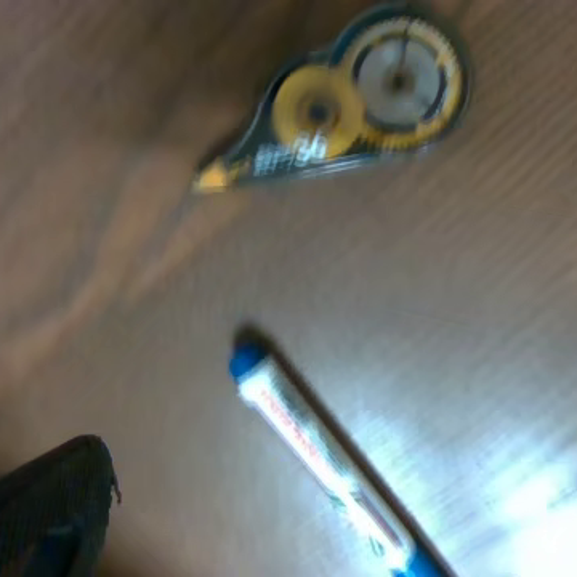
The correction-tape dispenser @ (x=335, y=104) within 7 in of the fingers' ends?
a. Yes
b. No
a. Yes
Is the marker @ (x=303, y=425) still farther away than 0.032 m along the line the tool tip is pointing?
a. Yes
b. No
a. Yes
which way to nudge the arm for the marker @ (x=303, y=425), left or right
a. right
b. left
b. left
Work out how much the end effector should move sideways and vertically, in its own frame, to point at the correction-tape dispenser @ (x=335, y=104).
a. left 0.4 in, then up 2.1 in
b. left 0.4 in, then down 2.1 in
a. left 0.4 in, then up 2.1 in
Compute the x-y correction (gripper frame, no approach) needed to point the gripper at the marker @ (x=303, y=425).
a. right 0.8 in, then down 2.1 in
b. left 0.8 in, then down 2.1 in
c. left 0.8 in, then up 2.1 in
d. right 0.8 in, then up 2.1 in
b. left 0.8 in, then down 2.1 in
